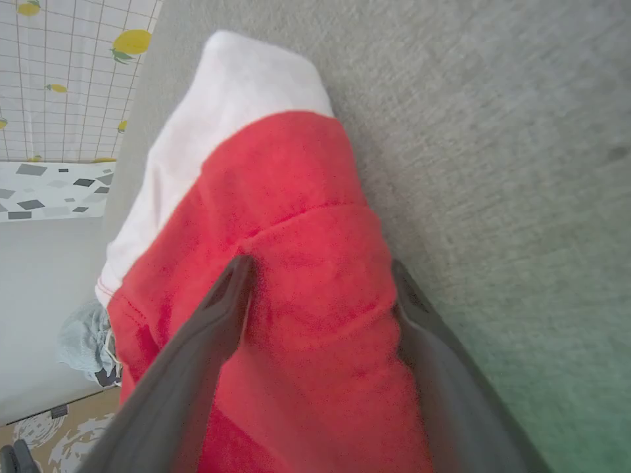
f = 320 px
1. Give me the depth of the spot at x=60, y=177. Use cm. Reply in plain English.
The spot at x=60, y=177 appears at a camera distance of 117.1 centimeters.
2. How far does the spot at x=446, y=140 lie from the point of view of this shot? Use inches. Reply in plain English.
Measured from the camera, the spot at x=446, y=140 is 3.4 inches away.
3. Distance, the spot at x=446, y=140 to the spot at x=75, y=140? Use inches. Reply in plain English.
The actual distance between the spot at x=446, y=140 and the spot at x=75, y=140 is close to 50.6 inches.
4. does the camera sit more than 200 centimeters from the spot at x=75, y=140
No.
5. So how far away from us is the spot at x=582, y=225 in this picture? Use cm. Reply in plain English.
The spot at x=582, y=225 sits 6.8 centimeters from the camera.
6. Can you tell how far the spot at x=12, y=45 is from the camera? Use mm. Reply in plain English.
In camera coordinates, the spot at x=12, y=45 has a depth of 661 millimeters.
